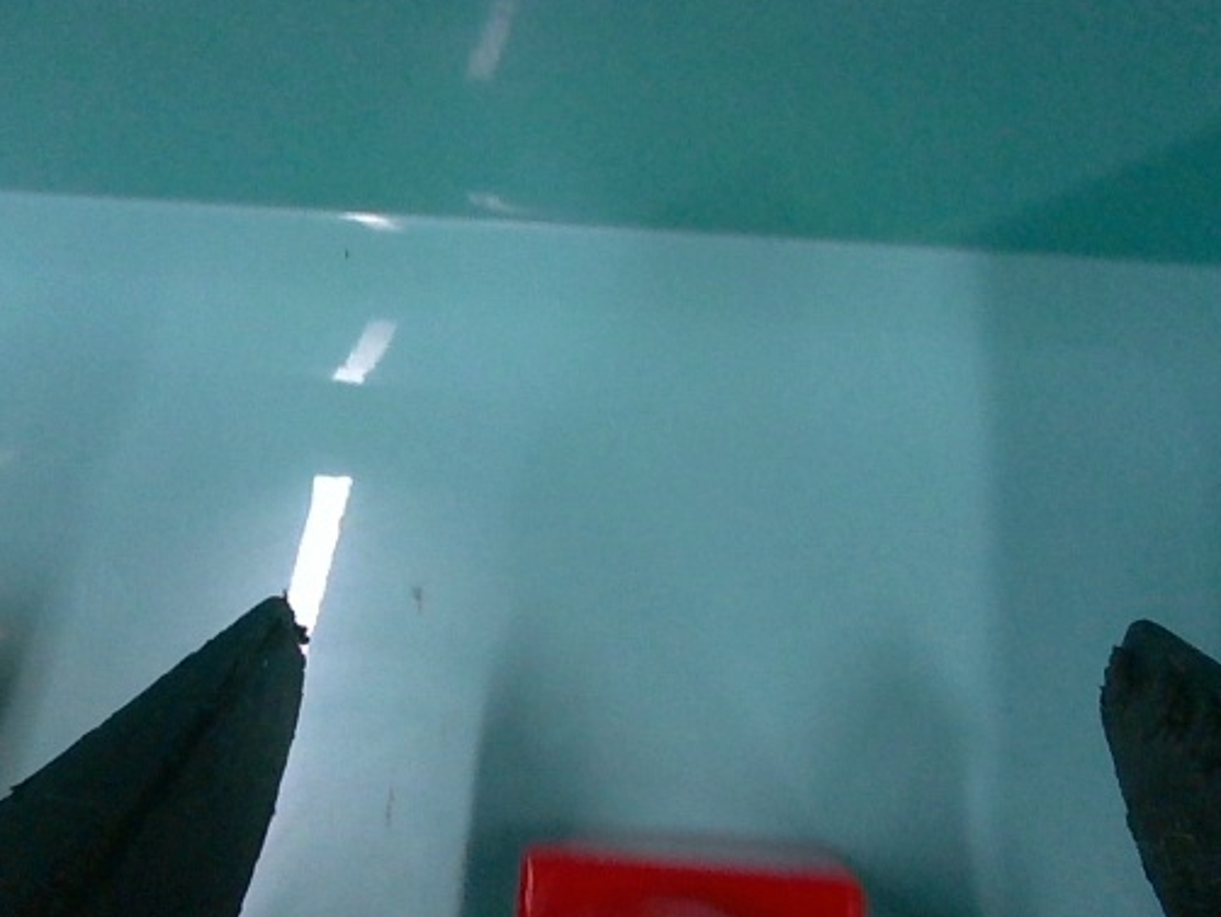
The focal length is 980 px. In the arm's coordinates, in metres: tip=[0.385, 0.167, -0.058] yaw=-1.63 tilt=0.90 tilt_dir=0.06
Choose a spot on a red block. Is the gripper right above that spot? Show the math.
Red block: at (601, 908)
Spot straight below the gripper: (709, 667)
Gap right in the image ≈ -0.010 m
Gap up in the image ≈ -0.027 m
Image right, in the arm's axes = (cos(yaw), sin(yaw)) = (cos(-1.63), sin(-1.63)) = (-0.059, -0.998)
Image up, in the arm's axes = (-sin(yaw), cos(yaw)) = (0.998, -0.059)
Move = gap right · image right + gap up · image up = -0.010 · (-0.059, -0.998) + (-0.027) · (0.998, -0.059) = (-0.026, 0.012) m
New position = tip + move = (0.385, 0.167) + (-0.026, 0.012) = (0.359, 0.179) m
Distance to move = √((-0.026)² + 0.012²) = 0.029 m
Lined up (within 0.02 m)? 0.029 ≥ 0.02, so no
